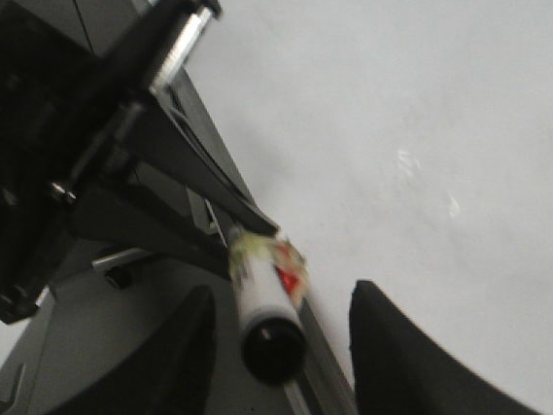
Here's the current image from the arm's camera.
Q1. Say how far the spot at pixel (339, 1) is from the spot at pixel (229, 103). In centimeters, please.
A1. 11.5 cm

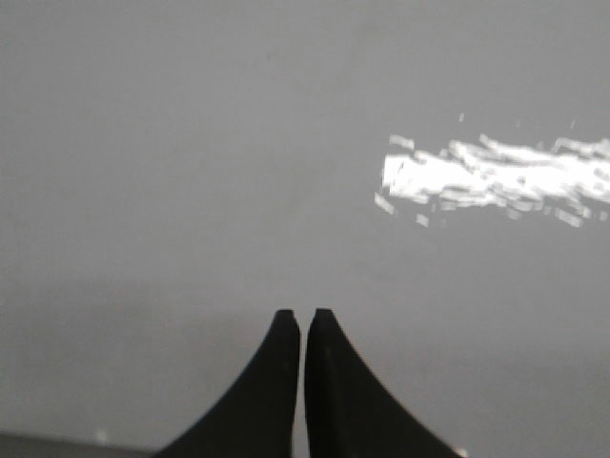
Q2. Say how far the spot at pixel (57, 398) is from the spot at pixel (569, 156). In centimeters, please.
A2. 23.8 cm

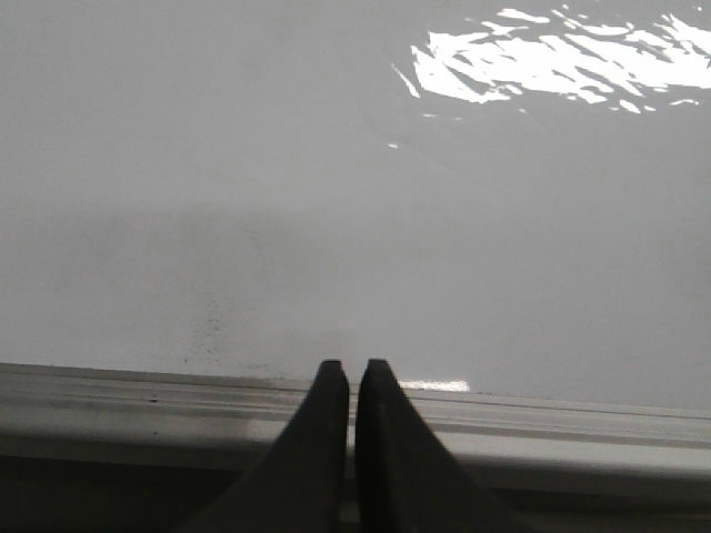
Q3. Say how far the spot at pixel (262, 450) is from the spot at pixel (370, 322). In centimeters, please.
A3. 4.6 cm

